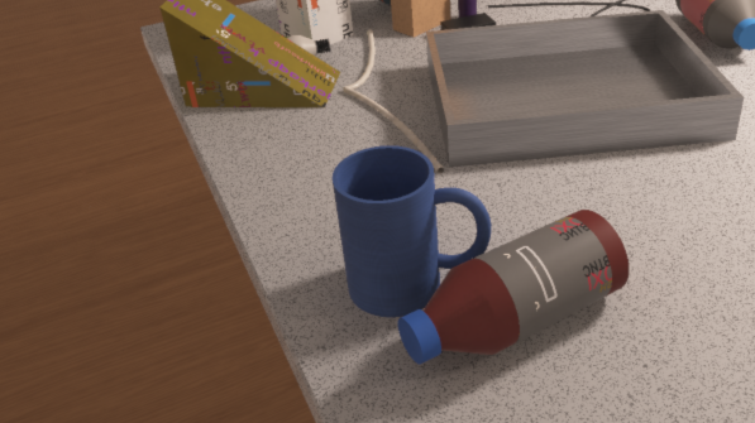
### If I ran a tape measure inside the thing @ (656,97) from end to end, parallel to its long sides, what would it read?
240 millimeters

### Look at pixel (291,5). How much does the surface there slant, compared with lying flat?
90°

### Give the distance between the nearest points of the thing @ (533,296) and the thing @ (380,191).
7 millimeters

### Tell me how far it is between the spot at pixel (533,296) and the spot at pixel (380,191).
137 millimeters

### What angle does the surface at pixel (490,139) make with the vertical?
0°

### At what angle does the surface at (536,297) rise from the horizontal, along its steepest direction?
59°

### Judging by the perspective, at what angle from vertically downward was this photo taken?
53°

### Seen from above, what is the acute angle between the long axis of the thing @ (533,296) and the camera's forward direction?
65°

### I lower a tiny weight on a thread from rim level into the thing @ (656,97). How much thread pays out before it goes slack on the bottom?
36 millimeters

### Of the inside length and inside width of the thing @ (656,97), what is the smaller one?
182 millimeters

